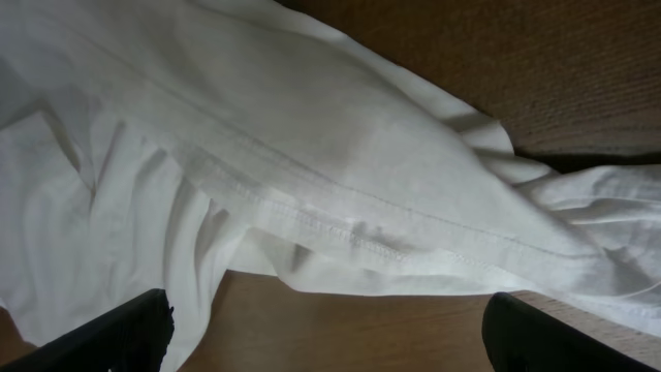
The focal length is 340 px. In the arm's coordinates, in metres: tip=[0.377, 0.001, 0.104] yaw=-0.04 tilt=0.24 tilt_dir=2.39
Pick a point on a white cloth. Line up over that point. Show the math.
White cloth: at (258, 153)
Going straight down, the gripper lands at: (357, 209)
Gap right in the picture ~ -0.054 m
Gap up in the picture ~ 0.027 m
Picture right, in the arm's axes = (cos(yaw), sin(yaw)) = (cos(-0.04), sin(-0.04)) = (0.999, -0.040)
Picture up, in the arm's axes = (-sin(yaw), cos(yaw)) = (0.040, 0.999)
Move = gap right * picture right + gap up * picture up = -0.054 * (0.999, -0.040) + 0.027 * (0.040, 0.999) = (-0.053, 0.029) m
Target = tip + move = (0.377, 0.001) + (-0.053, 0.029) = (0.324, 0.030) m
Distance to move = sqrt((-0.053)**2 + 0.029**2) = 0.060 m
Lined up before the move (within 0.02 m)? 0.060 >= 0.02, so no
